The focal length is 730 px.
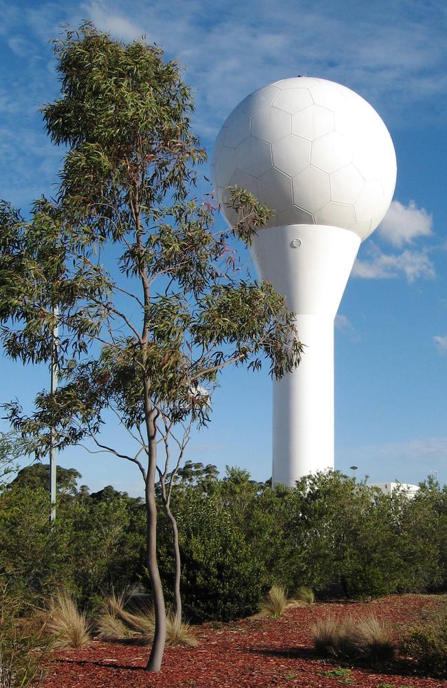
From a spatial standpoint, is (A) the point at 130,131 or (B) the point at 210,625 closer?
(A) the point at 130,131

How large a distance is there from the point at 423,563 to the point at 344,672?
10488 mm

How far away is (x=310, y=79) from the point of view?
23.7 meters

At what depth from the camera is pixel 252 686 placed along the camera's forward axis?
909cm

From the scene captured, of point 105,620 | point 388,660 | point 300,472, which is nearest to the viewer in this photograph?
point 388,660

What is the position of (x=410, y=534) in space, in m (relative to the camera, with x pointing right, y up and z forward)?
(5.01, -5.10, 19.61)

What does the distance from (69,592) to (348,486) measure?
8025 millimetres

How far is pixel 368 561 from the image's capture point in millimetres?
18500

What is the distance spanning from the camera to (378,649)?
33.8 feet

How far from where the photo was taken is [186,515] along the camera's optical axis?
52.2ft

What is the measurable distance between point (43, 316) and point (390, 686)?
22.6 feet

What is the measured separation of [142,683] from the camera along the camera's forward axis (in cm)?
945

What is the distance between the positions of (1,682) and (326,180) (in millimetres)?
17403

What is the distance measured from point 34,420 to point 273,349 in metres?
4.21

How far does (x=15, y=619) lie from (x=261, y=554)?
6740 millimetres

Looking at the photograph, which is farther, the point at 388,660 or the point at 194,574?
the point at 194,574

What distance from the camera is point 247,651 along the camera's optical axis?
1141cm

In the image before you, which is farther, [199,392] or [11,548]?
[11,548]

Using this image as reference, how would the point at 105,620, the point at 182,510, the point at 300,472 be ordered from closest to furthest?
1. the point at 105,620
2. the point at 182,510
3. the point at 300,472

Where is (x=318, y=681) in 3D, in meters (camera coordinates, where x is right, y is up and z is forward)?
(1.20, -4.28, 9.31)

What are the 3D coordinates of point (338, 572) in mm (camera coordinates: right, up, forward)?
(2754, -5467, 17547)

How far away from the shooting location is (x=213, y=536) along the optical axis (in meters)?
15.0

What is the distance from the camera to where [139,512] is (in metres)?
17.4
